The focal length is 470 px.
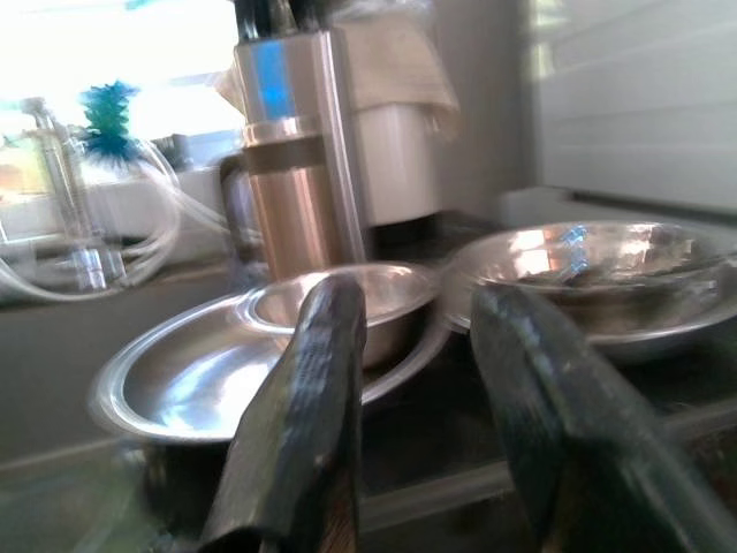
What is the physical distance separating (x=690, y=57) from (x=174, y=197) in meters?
0.520

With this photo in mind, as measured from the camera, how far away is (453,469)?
0.202 meters

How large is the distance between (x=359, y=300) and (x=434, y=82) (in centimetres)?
51.3

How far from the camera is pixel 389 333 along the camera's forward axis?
0.248 metres

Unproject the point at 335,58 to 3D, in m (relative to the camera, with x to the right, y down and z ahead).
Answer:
(-0.031, -0.199, 0.430)

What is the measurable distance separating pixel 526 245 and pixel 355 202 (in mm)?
169

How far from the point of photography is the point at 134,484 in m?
0.221

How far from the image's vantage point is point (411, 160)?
1.901 ft

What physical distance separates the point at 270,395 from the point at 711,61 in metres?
0.451

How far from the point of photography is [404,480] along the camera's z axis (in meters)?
0.199

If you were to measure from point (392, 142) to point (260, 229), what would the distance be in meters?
0.229

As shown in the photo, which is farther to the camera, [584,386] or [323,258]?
[323,258]

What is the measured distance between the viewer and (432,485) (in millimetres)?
196

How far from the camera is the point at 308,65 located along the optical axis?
42.7 centimetres

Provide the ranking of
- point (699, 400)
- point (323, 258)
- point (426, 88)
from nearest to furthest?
point (699, 400)
point (323, 258)
point (426, 88)

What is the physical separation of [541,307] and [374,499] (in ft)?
0.481

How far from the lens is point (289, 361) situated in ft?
0.226

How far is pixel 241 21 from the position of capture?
1.444ft

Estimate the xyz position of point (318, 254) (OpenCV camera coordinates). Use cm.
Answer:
(-4.3, -1.3, 40.1)

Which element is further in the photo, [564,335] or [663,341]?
[663,341]

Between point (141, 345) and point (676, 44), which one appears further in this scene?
point (676, 44)

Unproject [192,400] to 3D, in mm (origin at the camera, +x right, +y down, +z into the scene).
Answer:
(-106, 79, 275)

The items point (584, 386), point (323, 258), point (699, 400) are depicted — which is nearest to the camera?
point (584, 386)
